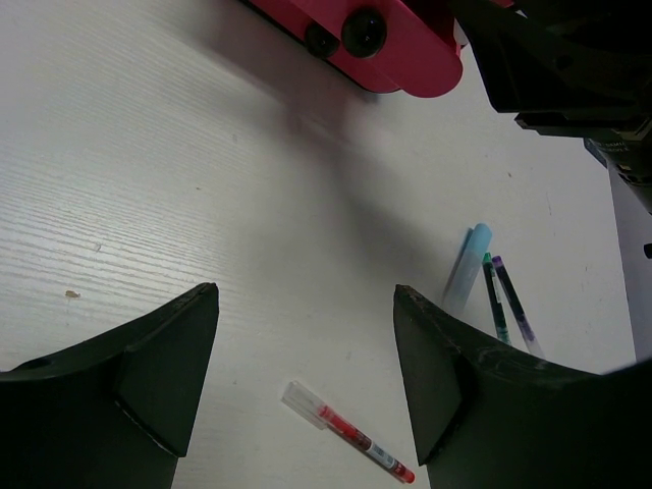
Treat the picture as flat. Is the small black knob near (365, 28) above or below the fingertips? Above.
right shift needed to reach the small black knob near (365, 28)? Yes.
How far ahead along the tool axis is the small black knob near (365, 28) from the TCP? 0.193 m.
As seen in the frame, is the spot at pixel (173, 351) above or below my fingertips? Below.
